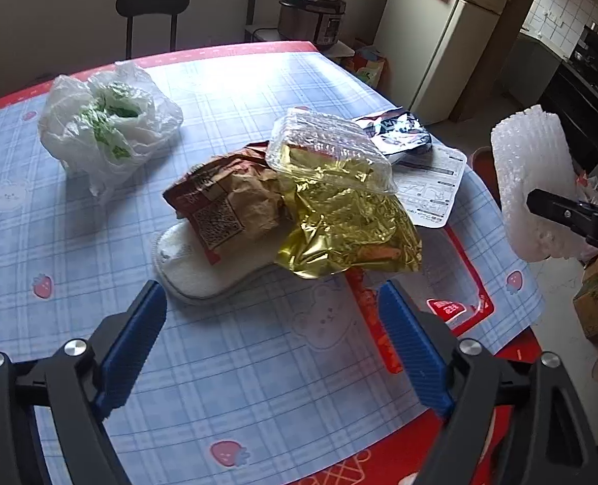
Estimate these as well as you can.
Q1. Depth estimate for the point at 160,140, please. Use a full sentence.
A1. The estimated depth of the point at 160,140 from the camera is 33.0 centimeters.

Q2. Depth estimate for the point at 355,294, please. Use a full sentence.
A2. The estimated depth of the point at 355,294 from the camera is 25.2 centimeters.

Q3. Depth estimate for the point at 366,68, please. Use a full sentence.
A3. The estimated depth of the point at 366,68 from the camera is 146.2 centimeters.

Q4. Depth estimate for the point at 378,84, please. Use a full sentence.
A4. The estimated depth of the point at 378,84 from the camera is 169.7 centimeters.

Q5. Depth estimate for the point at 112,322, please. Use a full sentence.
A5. The estimated depth of the point at 112,322 from the camera is 8.2 centimeters.

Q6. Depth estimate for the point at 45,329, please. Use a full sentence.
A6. The estimated depth of the point at 45,329 from the camera is 21.5 centimeters.

